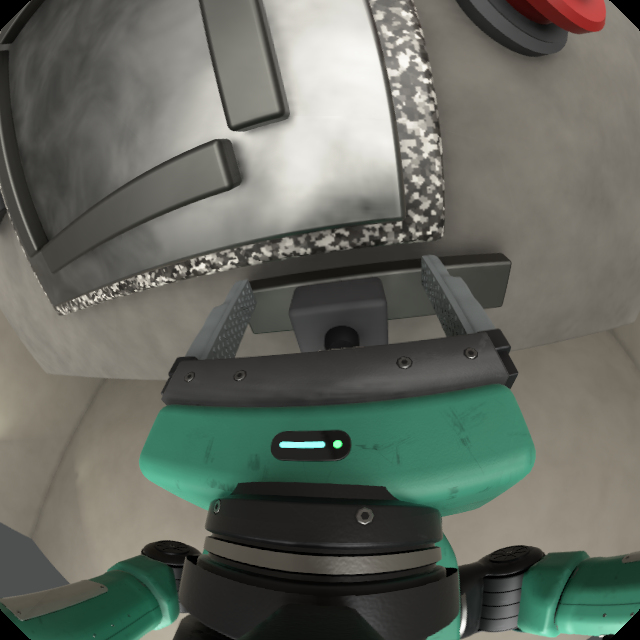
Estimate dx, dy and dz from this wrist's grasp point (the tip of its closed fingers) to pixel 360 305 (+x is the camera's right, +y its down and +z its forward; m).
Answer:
(0.014, 0.017, -0.015)

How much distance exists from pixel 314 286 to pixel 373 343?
0.176ft

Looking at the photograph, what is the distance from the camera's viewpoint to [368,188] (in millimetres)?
131

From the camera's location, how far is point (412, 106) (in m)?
0.105

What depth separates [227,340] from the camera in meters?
0.130

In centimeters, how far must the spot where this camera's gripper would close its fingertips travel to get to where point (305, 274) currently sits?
3.8

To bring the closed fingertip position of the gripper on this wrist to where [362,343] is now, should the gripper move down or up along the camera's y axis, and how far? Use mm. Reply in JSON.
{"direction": "down", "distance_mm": 41}

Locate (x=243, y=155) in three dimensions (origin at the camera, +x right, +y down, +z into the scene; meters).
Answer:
(-0.043, -0.092, 0.121)

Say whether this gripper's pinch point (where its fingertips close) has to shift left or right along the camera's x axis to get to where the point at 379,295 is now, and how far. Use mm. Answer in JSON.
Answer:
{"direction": "right", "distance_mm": 26}

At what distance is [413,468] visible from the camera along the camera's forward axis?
4.6 centimetres

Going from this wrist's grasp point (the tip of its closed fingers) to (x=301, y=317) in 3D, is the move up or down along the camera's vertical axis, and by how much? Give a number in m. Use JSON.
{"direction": "down", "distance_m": 0.024}

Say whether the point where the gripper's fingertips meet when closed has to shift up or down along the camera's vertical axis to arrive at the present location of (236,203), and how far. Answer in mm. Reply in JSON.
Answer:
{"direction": "up", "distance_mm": 44}

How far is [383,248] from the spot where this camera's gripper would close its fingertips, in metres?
0.058

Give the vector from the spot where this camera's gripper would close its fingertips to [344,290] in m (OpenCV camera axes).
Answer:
(0.006, 0.007, -0.002)

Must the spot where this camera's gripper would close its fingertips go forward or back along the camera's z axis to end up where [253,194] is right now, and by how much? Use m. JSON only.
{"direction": "back", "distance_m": 0.027}

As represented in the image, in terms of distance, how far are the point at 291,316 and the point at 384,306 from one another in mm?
55

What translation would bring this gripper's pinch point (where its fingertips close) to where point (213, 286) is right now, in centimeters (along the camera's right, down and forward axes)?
(-10.7, -0.5, 6.0)

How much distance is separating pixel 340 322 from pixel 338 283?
1.13 inches

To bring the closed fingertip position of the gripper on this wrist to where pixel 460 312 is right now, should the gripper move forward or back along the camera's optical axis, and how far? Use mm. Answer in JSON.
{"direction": "back", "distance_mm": 61}

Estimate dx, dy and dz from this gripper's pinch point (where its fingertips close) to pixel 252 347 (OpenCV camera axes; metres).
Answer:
(-0.081, 0.055, 0.106)
